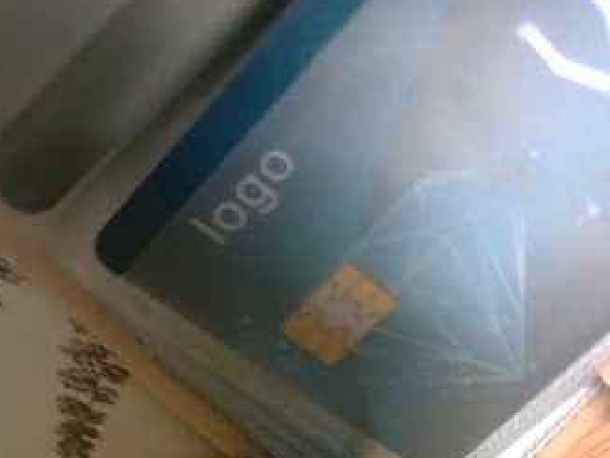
<question>What's the z-distance of pixel [551, 312] from the camera, in cm? Answer in a sentence.</question>
<answer>It's 9.0 centimetres away.</answer>
<question>Guess how far pixel [573, 258] is from the lens. (in cm) Tell me briefly.</question>
<answer>8.9 centimetres from the camera.</answer>
<question>i need the depth for pixel [188, 175]
(in cm) Tell me briefly.</question>
<answer>7.5 centimetres, roughly.</answer>
